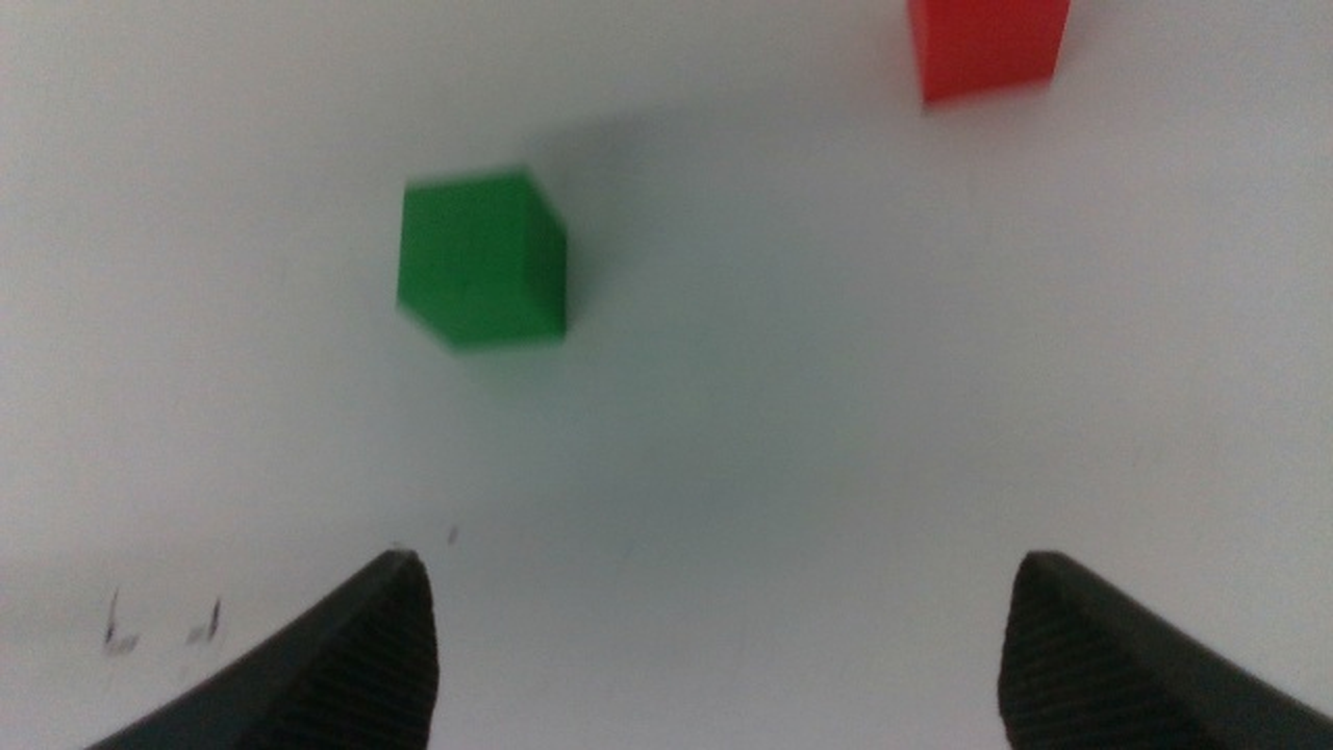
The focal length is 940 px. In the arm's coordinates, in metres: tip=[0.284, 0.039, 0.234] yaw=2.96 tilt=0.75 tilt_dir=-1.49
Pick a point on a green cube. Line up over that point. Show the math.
Green cube: pixel (484, 232)
Where the gripper would land: (843, 699)
Error right in the image ≈ -0.116 m
Error up in the image ≈ 0.160 m
Image right, in the arm's axes = (cos(yaw), sin(yaw)) = (cos(2.96), sin(2.96)) = (-0.984, 0.181)
Image up, in the arm's axes = (-sin(yaw), cos(yaw)) = (-0.181, -0.984)
Move = error right × image right + error up × image up = -0.116 × (-0.984, 0.181) + 0.160 × (-0.181, -0.984) = (0.085, -0.178) m
Goal = tip + move = (0.284, 0.039) + (0.085, -0.178) = (0.369, -0.139) m
Distance to move = √(0.085² + (-0.178)²) = 0.197 m
Lined up already (within 0.02 m)? 0.197 ≥ 0.02, so no
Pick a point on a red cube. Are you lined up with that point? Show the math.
Red cube: pixel (988, 40)
Where the gripper would land: (843, 699)
Error right in the image ≈ 0.071 m
Error up in the image ≈ 0.232 m
Image right, in the arm's axes = (cos(yaw), sin(yaw)) = (cos(2.96), sin(2.96)) = (-0.984, 0.181)
Image up, in the arm's axes = (-sin(yaw), cos(yaw)) = (-0.181, -0.984)
Move = error right × image right + error up × image up = 0.071 × (-0.984, 0.181) + 0.232 × (-0.181, -0.984) = (-0.112, -0.215) m
Goal = tip + move = (0.284, 0.039) + (-0.112, -0.215) = (0.172, -0.176) m
Distance to move = √((-0.112)² + (-0.215)²) = 0.242 m
Lined up (within 0.02 m)? 0.242 ≥ 0.02, so no
